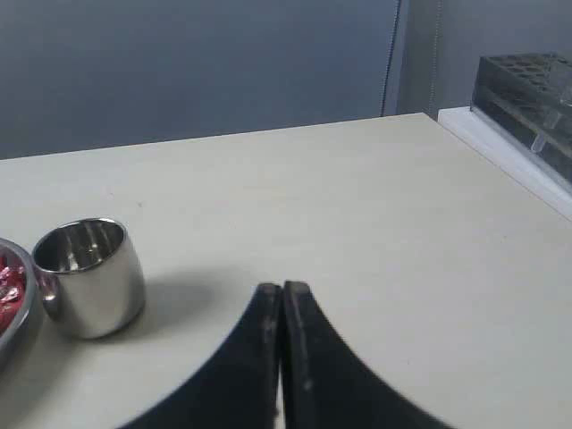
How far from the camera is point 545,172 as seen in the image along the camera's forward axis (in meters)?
0.528

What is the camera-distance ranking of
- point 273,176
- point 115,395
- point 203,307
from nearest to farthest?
point 115,395, point 203,307, point 273,176

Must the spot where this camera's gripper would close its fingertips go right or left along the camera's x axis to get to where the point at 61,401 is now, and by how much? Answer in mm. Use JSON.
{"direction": "left", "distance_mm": 153}

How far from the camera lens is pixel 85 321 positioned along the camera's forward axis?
0.334 m

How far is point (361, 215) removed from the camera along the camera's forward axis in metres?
0.486

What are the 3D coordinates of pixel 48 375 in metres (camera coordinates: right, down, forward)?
(-0.171, 0.131, 0.323)

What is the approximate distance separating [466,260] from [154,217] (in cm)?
32.6

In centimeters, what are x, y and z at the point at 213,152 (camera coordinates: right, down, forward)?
(-10.2, -6.2, 62.8)

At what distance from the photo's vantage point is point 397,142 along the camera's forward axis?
64.1 centimetres

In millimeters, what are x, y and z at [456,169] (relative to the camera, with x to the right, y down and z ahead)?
(220, -34, 567)

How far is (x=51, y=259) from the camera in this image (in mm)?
343

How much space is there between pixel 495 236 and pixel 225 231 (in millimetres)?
276

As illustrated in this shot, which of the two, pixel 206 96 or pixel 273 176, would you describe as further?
pixel 206 96

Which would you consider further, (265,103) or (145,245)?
(265,103)

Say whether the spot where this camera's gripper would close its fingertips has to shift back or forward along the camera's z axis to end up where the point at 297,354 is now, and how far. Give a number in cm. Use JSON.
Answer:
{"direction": "back", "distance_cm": 3.8}

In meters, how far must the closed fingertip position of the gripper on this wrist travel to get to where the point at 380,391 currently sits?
0.053

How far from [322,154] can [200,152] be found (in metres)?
0.173

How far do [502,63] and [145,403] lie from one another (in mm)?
602

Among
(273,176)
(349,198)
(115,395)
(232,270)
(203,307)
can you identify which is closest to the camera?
(115,395)

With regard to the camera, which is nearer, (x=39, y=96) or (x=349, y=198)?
(x=349, y=198)

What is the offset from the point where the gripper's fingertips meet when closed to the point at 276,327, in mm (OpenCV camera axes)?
(-1, -5, -29)

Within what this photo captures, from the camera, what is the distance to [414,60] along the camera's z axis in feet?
3.299

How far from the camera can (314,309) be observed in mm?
99

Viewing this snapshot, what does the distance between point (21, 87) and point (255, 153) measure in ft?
1.760

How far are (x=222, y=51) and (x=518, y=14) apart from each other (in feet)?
1.777

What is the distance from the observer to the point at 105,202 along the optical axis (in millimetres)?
519

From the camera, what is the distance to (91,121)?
912mm
